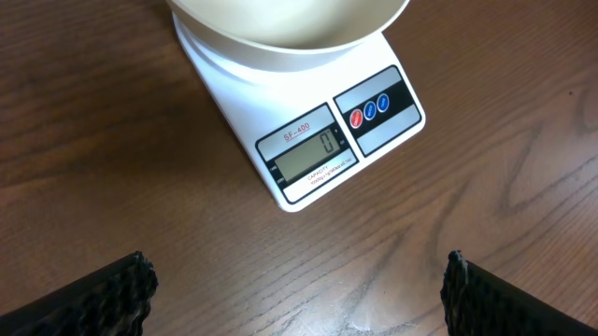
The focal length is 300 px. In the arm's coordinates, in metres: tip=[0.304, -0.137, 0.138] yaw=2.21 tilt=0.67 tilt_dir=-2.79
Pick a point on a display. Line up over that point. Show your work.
Display: at (320, 146)
Going straight down, the gripper lands at: (259, 244)
Offset right in the image ≈ 0.044 m
Offset up in the image ≈ 0.076 m
Image right, in the arm's axes = (cos(yaw), sin(yaw)) = (cos(2.21), sin(2.21)) = (-0.597, 0.803)
Image up, in the arm's axes = (-sin(yaw), cos(yaw)) = (-0.803, -0.597)
Move = offset right * image right + offset up * image up = 0.044 * (-0.597, 0.803) + 0.076 * (-0.803, -0.597) = (-0.087, -0.010) m
Goal = tip + move = (0.304, -0.137) + (-0.087, -0.010) = (0.217, -0.147) m
Length of the move = sqrt((-0.087)^2 + (-0.010)^2) = 0.088 m
Lined up before the move (within 0.02 m)? 0.088 >= 0.02, so no
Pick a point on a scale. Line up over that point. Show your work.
Scale: at (320, 118)
Going straight down, the gripper lands at: (259, 244)
Offset right in the image ≈ 0.043 m
Offset up in the image ≈ 0.098 m
Image right, in the arm's axes = (cos(yaw), sin(yaw)) = (cos(2.21), sin(2.21)) = (-0.597, 0.803)
Image up, in the arm's axes = (-sin(yaw), cos(yaw)) = (-0.803, -0.597)
Move = offset right * image right + offset up * image up = 0.043 * (-0.597, 0.803) + 0.098 * (-0.803, -0.597) = (-0.104, -0.024) m
Goal = tip + move = (0.304, -0.137) + (-0.104, -0.024) = (0.200, -0.161) m
Length of the move = sqrt((-0.104)^2 + (-0.024)^2) = 0.107 m
Lined up before the move (within 0.02 m)? 0.107 >= 0.02, so no
